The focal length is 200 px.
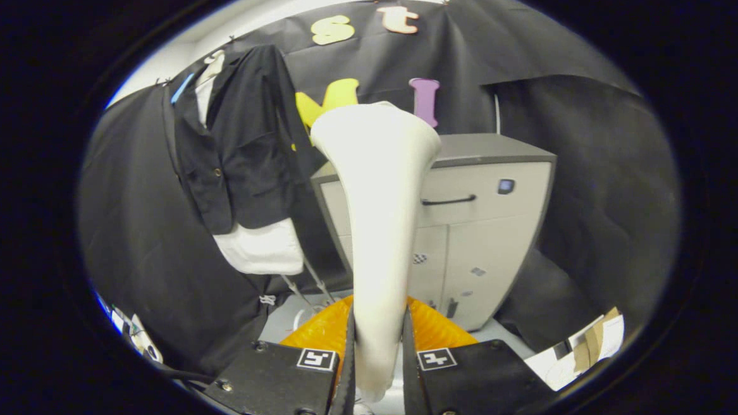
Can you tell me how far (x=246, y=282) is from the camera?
82.1cm

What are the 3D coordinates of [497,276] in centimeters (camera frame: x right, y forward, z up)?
(27.7, 35.3, -16.9)

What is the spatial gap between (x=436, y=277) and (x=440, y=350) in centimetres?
31.4

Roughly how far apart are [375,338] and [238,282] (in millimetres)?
983

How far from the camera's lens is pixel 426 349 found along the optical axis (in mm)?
68

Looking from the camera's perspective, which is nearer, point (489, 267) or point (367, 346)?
point (367, 346)

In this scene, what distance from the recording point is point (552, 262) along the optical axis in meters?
0.372

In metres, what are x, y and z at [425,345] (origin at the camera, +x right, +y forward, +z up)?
(0.026, 0.071, -0.074)

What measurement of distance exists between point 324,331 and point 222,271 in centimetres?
90.7

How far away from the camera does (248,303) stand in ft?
2.570

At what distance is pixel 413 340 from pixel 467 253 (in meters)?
0.293

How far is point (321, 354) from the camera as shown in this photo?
59mm

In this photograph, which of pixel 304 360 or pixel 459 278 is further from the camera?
pixel 459 278

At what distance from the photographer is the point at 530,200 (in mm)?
274

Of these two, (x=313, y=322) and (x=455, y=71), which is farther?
(x=455, y=71)

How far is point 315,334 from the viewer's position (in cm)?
8.2

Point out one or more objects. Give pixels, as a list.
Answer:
- steamer [379, 194]
- jacket [237, 143]

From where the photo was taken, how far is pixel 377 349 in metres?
0.085
